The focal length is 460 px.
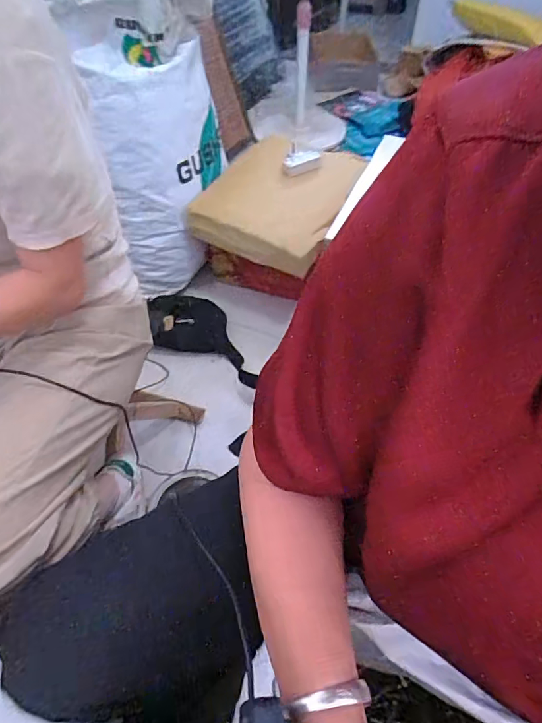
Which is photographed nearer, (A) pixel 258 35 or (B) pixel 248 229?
(B) pixel 248 229

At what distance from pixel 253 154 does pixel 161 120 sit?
0.978ft

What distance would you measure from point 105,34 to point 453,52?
1.058 meters

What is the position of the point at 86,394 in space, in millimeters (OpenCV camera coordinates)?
(-231, 42, 570)

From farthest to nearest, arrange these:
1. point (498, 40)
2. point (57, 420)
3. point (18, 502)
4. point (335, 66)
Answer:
point (335, 66), point (498, 40), point (57, 420), point (18, 502)

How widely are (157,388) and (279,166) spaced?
2.057ft

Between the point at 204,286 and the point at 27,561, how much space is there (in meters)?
0.851

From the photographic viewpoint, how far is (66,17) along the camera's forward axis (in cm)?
83.6

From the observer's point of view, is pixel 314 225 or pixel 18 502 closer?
pixel 18 502

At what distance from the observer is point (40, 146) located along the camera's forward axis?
409mm

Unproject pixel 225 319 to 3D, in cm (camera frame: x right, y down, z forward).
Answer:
(-11.6, -10.6, 115.4)

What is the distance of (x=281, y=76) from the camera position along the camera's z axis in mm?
2225

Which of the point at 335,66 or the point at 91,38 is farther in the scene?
the point at 335,66

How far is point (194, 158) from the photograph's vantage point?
1.062m

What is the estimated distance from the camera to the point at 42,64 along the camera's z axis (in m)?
0.387

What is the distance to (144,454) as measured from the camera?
913mm

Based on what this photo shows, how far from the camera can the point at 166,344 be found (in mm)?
1082

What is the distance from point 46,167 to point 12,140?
0.035 m

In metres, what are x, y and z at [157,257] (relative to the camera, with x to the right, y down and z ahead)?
(-0.284, -0.260, 1.138)

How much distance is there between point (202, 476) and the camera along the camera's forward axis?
0.724 metres

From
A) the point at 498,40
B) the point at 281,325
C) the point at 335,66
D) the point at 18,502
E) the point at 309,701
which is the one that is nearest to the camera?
the point at 309,701

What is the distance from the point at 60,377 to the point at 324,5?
8.597 ft

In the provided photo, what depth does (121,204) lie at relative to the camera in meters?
1.031
